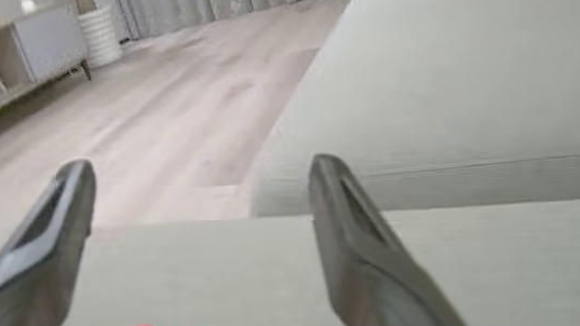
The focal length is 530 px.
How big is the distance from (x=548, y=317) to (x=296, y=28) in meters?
2.712

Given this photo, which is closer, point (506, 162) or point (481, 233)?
point (481, 233)

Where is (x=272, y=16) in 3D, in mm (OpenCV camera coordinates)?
(-111, -929, 3363)

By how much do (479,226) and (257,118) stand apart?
1428 mm

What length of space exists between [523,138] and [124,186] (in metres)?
1.222

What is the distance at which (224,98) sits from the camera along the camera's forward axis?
2.063m

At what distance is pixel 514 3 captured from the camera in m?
0.865

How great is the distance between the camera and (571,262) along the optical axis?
0.320 m

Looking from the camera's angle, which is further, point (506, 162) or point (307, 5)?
point (307, 5)

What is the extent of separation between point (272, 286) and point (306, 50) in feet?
6.993

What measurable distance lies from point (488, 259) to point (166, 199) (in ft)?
3.769

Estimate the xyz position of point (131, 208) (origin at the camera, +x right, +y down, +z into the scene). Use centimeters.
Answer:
(-42.1, 12.4, 138.0)

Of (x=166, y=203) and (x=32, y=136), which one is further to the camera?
(x=32, y=136)

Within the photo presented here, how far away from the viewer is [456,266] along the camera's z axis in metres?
0.336

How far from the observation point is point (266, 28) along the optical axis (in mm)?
3078

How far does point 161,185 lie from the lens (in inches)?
58.44

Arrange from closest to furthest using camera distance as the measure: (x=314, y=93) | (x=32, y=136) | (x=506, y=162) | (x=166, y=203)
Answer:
1. (x=506, y=162)
2. (x=314, y=93)
3. (x=166, y=203)
4. (x=32, y=136)

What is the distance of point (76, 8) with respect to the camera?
3267 millimetres

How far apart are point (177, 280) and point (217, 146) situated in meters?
1.278

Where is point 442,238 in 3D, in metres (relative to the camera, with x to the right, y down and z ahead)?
(0.095, 0.048, 0.366)

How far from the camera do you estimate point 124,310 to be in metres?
0.356

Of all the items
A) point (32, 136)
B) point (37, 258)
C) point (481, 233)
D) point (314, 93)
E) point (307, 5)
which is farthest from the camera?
point (307, 5)

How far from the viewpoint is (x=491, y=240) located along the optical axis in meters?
0.354
